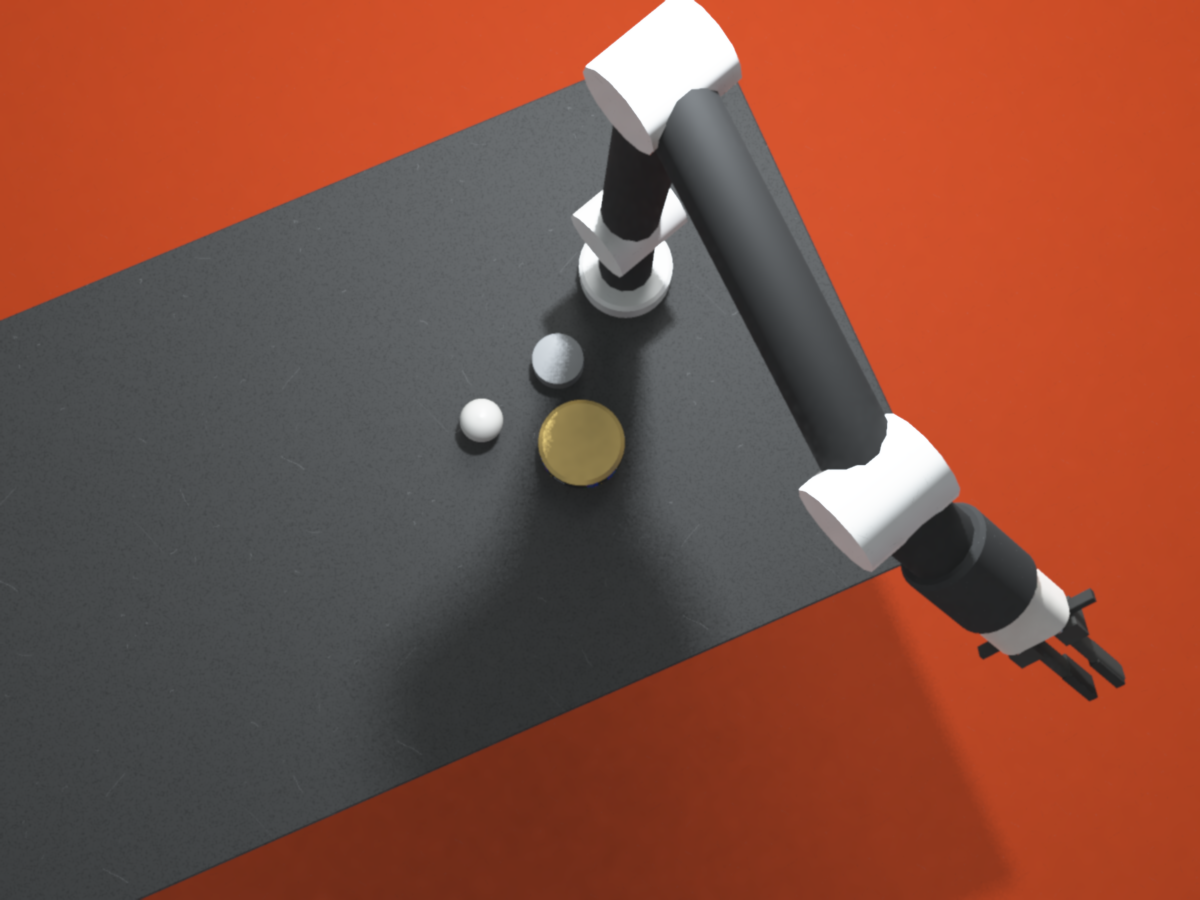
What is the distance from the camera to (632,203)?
125.1cm

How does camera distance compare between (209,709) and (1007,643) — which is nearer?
(1007,643)

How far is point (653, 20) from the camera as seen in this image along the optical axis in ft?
3.31

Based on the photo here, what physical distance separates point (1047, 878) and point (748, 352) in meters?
1.15

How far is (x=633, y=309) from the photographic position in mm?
1557

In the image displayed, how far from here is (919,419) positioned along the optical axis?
94.81 inches

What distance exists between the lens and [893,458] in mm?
999

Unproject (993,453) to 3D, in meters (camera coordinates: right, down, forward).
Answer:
(0.604, 0.005, 2.401)

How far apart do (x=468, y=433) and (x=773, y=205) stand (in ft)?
1.95

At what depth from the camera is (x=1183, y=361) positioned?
7.948 ft

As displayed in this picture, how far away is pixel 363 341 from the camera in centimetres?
158.4

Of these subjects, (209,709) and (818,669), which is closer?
(209,709)

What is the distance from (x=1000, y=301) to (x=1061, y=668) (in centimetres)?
137.5

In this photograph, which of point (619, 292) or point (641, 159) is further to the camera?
point (619, 292)

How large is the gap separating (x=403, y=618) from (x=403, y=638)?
2.0 cm

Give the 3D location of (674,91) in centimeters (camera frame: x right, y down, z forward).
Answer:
(4.8, -22.9, 99.9)

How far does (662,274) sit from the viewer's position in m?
1.56

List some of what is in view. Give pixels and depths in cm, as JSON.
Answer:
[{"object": "ball", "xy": [481, 420], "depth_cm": 152.9}, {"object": "cap", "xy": [558, 361], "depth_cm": 155.4}]
